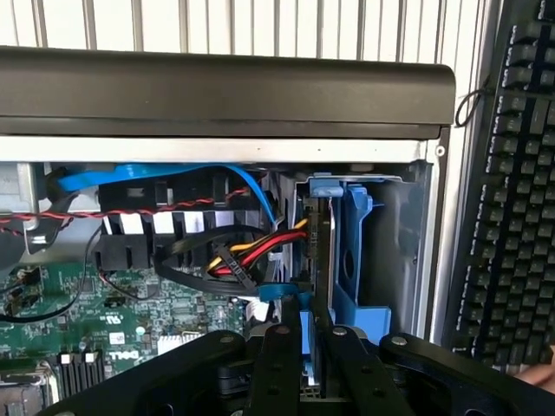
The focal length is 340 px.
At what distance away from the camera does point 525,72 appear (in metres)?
0.31

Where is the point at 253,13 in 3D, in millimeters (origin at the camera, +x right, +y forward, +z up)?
(-21, 309, 181)

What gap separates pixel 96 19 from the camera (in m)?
0.29

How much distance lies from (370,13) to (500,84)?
140mm

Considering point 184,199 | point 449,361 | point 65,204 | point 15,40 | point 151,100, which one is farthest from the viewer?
point 15,40

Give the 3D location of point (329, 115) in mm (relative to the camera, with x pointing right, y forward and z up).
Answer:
(24, 158, 44)

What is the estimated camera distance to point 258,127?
156 mm

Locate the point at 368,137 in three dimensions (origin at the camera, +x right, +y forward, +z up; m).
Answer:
(0.044, 0.164, 0.036)

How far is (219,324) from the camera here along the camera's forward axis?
13.18 inches

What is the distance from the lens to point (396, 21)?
12.75 inches

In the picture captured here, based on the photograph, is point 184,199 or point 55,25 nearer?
point 184,199

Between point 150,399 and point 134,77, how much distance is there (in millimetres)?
125

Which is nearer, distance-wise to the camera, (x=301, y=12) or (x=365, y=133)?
(x=365, y=133)

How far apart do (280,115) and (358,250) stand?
10.2cm

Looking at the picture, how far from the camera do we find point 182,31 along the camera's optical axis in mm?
305

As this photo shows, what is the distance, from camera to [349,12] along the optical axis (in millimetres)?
318

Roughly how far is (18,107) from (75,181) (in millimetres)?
40

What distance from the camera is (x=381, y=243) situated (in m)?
0.24

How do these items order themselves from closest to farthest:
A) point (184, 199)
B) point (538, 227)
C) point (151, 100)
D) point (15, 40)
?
point (151, 100) < point (184, 199) < point (15, 40) < point (538, 227)

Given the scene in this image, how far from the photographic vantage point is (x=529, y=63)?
1.015 feet

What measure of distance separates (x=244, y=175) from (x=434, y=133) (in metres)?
0.11

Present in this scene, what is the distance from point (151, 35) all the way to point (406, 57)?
0.790ft

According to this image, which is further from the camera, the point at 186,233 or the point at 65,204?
the point at 186,233
